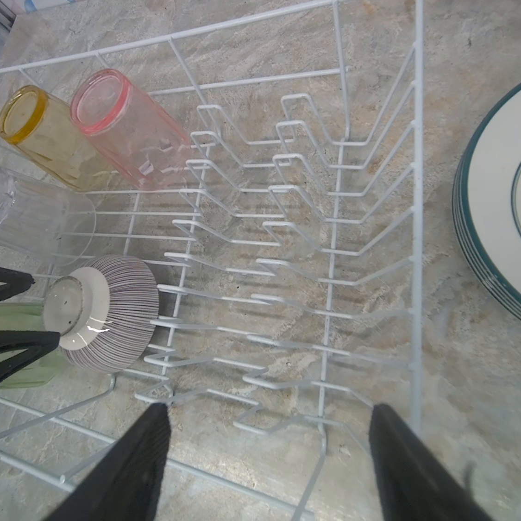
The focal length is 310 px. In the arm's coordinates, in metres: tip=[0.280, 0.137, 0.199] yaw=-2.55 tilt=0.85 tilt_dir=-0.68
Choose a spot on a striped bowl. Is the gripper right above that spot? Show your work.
Striped bowl: pixel (116, 311)
Spot straight below the gripper: (336, 379)
Error right in the picture ≈ -0.181 m
Error up in the picture ≈ 0.055 m
Picture right, in the arm's axes = (cos(yaw), sin(yaw)) = (cos(-2.55), sin(-2.55)) = (-0.830, -0.558)
Picture up, in the arm's axes = (-sin(yaw), cos(yaw)) = (0.558, -0.830)
Move = error right · picture right + error up · picture up = -0.181 · (-0.830, -0.558) + 0.055 · (0.558, -0.830) = (0.181, 0.055) m
New position = tip + move = (0.280, 0.137) + (0.181, 0.055) = (0.461, 0.192) m
Distance to move = √(0.181² + 0.055²) = 0.189 m
Lined up (within 0.02 m)? 0.189 ≥ 0.02, so no
